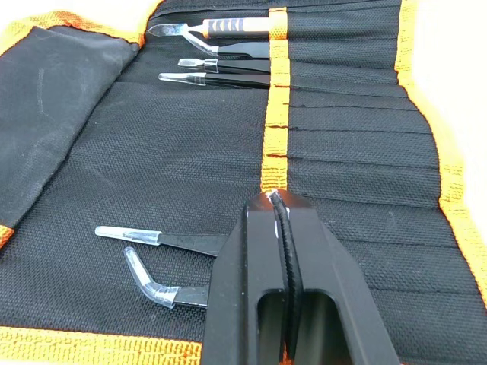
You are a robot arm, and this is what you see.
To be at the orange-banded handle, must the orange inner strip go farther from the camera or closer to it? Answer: Farther
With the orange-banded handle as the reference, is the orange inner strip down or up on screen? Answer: Down
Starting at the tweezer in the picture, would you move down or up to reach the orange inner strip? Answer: Down
